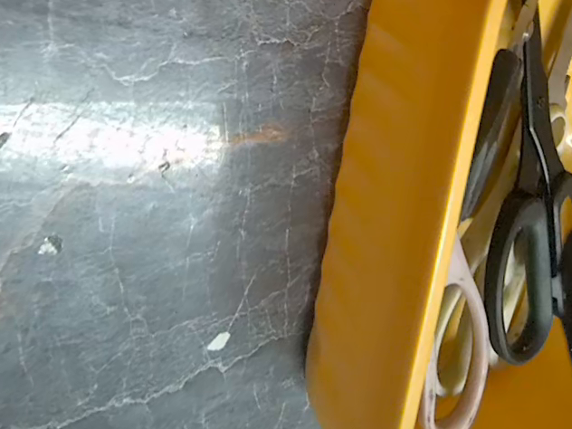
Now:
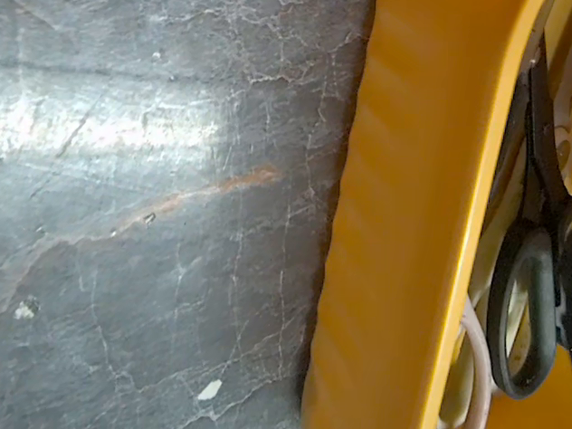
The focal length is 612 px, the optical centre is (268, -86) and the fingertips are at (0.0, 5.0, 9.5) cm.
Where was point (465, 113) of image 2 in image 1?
[452, 74]
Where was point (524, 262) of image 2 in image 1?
[520, 231]
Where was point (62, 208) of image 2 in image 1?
[86, 150]
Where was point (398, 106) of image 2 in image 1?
[398, 71]
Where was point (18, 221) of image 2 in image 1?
[45, 159]
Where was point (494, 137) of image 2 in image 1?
[477, 96]
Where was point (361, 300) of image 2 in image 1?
[362, 259]
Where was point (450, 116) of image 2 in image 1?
[439, 77]
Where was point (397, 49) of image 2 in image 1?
[397, 17]
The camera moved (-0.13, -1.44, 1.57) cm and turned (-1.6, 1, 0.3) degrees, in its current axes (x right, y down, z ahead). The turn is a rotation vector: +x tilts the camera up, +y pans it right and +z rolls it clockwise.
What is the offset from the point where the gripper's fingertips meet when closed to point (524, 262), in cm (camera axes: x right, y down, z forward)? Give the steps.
In image 1: (520, 231)
Lens distortion: small
Without the rotation = (520, 231) rotated by (1.6, -1, -0.3) degrees = (506, 206)
Parallax in y = 206 - 262 = -56 px
Pixels from centre = 206 - (-86) = 292 px
Depth = (focal length * move down - pixels from centre * move ahead) / parallax = (612 * (-1.44) - 292 * 1.57) / (-56) = (-881.28 - 458.44) / (-56) = -1339.72 / (-56) = 23.9 cm
Right of the camera: about 10.0 cm
Down from the camera: about 12.7 cm
Offset = (right, down, depth) - fingertips = (10.0, 12.7, 23.9) - (0.0, 5.0, 9.5) = (10.0, 7.7, 14.4) cm
Between the fingers? no
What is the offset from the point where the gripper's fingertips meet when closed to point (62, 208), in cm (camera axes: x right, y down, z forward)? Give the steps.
In image 1: (86, 150)
Lens distortion: small
Without the rotation = (86, 150) rotated by (1.6, -1, -0.3) degrees = (77, 133)
Parallax in y = 133 - 208 = -75 px
Pixels from centre = 133 - (-86) = 219 px
Depth = (focal length * move down - pixels from centre * move ahead) / parallax = (612 * (-1.44) - 219 * 1.57) / (-75) = (-881.28 - 343.83) / (-75) = -1225.11 / (-75) = 16.3 cm
Right of the camera: about -5.5 cm
Down from the camera: about 7.3 cm
Offset = (right, down, depth) - fingertips = (-5.5, 7.3, 16.3) - (0.0, 5.0, 9.5) = (-5.5, 2.3, 6.8) cm
Between the fingers? no
